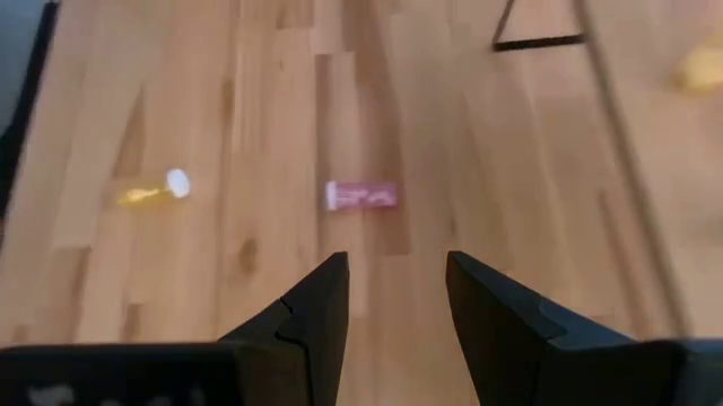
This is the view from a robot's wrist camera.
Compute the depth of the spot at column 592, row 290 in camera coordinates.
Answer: Estimated at 31.8 cm.
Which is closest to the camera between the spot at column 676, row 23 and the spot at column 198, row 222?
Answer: The spot at column 676, row 23.
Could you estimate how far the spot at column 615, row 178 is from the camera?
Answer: Estimated at 34.5 cm.
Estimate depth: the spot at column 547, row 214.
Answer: Depth: 33.9 cm.
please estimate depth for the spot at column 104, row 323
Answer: The spot at column 104, row 323 sits about 32.8 cm away.
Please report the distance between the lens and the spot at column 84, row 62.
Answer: It's roughly 41.5 cm from the lens.
